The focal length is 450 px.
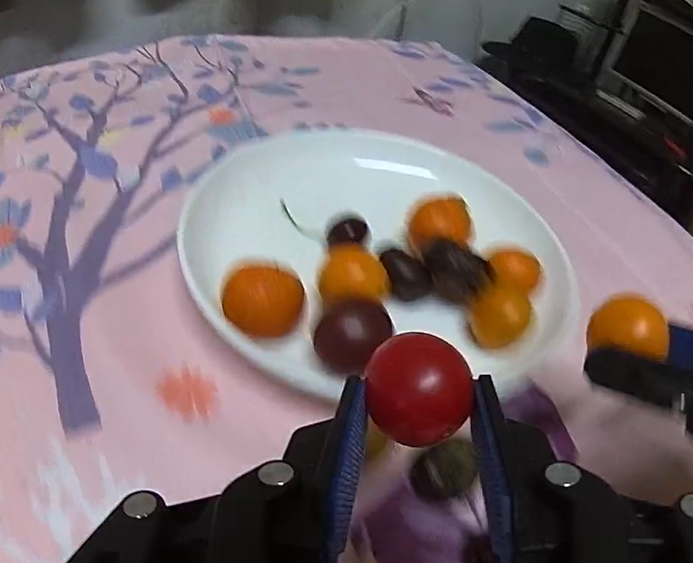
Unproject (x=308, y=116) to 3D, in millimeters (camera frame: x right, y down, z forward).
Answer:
(-42, -166, 436)

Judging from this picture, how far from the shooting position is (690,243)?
0.384 meters

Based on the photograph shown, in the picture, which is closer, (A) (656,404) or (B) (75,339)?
(A) (656,404)

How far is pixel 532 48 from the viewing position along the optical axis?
1079mm

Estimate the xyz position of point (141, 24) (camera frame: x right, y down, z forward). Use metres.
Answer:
(-0.481, -0.560, 0.813)

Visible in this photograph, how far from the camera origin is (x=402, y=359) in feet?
0.378

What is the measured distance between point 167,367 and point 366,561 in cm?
13.5

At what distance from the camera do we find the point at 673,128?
1.092 m

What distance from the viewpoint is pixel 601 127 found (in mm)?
963

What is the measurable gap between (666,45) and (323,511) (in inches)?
63.47

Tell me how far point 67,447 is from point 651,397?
24.7cm

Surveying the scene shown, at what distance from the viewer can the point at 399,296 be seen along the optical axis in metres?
0.262

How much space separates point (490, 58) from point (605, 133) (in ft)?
1.586

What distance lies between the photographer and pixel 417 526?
7.17 inches

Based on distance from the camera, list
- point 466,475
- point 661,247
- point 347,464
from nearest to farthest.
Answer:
point 347,464, point 466,475, point 661,247

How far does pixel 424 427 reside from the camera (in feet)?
0.361

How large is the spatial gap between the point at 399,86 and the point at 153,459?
0.514 meters

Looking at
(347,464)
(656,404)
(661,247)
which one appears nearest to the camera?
(347,464)

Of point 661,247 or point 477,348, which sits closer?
point 477,348

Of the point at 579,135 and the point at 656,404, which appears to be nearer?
the point at 656,404

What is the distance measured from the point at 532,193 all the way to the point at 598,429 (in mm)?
243

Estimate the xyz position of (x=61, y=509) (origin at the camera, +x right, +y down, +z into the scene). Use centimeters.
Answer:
(-13.5, 10.1, 15.6)

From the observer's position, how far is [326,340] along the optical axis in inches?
8.12
